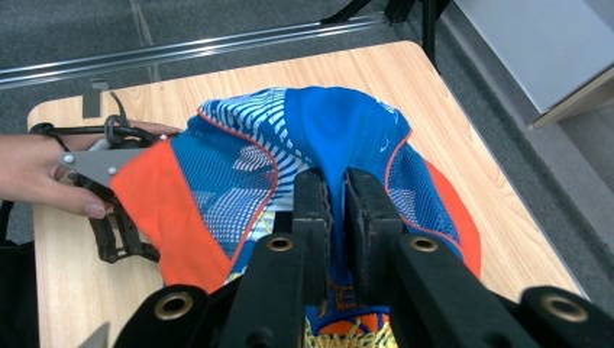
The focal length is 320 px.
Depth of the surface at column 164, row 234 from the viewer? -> about 17.3cm
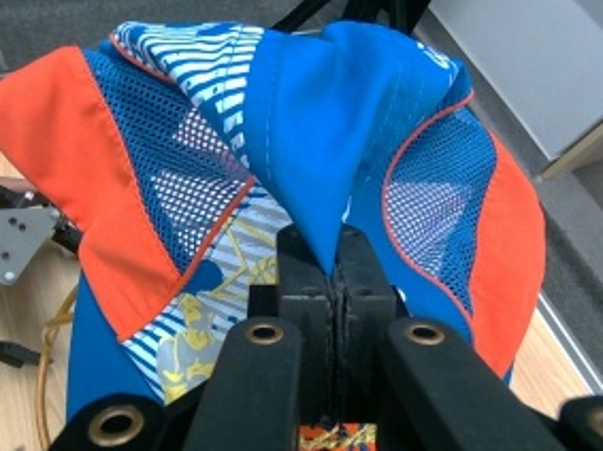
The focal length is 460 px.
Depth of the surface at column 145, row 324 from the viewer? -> about 13.6cm
